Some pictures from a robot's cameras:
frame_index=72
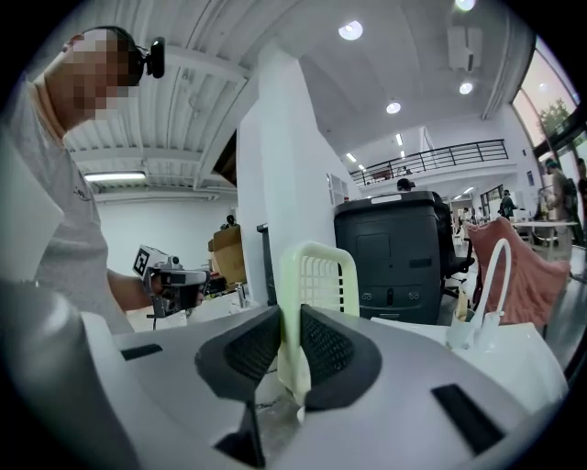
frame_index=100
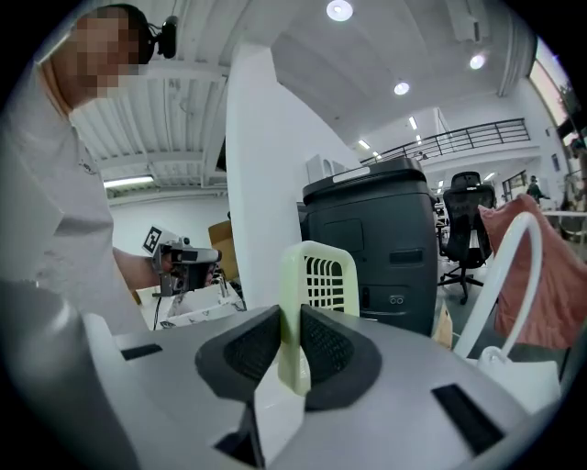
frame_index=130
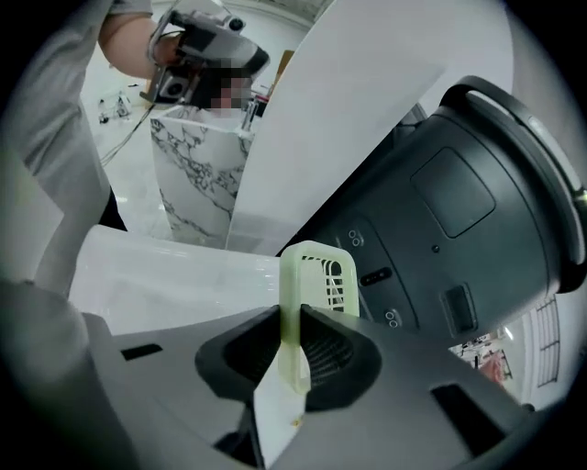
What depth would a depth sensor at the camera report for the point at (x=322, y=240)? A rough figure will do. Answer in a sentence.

It's 0.5 m away.

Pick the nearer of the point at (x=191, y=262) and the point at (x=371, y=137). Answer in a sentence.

Pretty sure it's the point at (x=191, y=262).

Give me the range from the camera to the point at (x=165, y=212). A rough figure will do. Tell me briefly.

Estimated at 0.7 m.

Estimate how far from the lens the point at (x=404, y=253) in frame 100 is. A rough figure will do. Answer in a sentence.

The depth is 0.4 m.

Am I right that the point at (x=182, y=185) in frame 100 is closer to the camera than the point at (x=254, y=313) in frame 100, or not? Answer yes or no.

no

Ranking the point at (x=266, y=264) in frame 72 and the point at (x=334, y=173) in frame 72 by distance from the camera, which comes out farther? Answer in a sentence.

The point at (x=334, y=173) in frame 72, it's more distant.

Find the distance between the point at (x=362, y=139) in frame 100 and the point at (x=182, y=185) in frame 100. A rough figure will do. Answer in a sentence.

My estimate is 6.2 m.

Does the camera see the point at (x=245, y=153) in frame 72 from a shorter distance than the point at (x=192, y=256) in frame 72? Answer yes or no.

yes

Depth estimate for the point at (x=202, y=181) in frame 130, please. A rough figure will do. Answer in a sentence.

Its depth is about 0.6 m.

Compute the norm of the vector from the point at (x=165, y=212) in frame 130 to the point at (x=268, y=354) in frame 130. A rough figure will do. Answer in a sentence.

The distance is about 1.0 m.

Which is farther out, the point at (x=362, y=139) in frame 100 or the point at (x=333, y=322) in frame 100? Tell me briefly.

The point at (x=362, y=139) in frame 100.

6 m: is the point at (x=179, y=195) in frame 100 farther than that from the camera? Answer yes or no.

no

